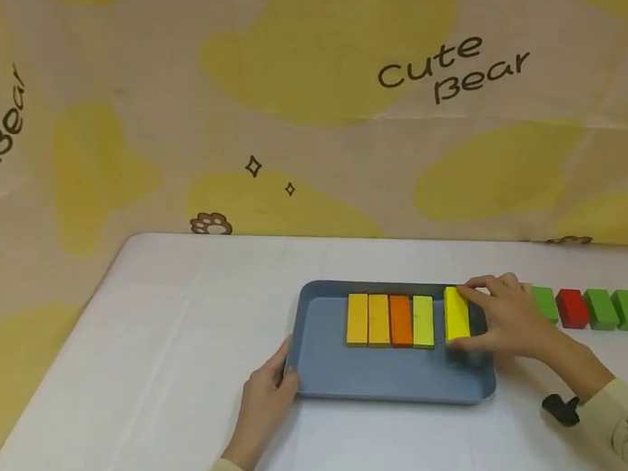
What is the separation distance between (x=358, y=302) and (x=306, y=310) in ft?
0.273

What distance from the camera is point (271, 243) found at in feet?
2.540

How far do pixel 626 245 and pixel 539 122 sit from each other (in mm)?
335

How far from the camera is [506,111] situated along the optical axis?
0.541m

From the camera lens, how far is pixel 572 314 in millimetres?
591

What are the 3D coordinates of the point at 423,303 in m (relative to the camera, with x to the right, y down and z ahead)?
(0.168, 0.114, 0.640)

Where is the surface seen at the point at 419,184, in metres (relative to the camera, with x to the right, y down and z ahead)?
(0.167, -0.089, 0.656)

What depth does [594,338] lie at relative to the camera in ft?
1.910

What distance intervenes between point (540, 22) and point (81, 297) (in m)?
0.757

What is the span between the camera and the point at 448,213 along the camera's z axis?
2.265 ft

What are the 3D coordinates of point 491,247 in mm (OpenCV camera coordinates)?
(316, 24, 734)

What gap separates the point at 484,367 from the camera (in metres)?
0.569

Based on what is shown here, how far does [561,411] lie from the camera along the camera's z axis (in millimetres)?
472

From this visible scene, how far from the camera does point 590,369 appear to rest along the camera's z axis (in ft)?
1.424

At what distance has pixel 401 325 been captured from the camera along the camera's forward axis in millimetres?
618

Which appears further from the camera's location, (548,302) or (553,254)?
(553,254)

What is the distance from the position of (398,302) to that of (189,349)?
1.033 feet

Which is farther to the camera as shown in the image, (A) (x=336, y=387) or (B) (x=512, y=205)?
(B) (x=512, y=205)

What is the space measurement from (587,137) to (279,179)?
0.452m

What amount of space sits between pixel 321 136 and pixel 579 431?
522 mm

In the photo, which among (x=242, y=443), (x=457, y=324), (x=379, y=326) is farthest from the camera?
(x=379, y=326)

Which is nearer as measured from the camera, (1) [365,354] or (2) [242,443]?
(2) [242,443]

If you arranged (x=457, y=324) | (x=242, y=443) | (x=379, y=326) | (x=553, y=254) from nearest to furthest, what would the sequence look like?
(x=242, y=443) → (x=457, y=324) → (x=379, y=326) → (x=553, y=254)
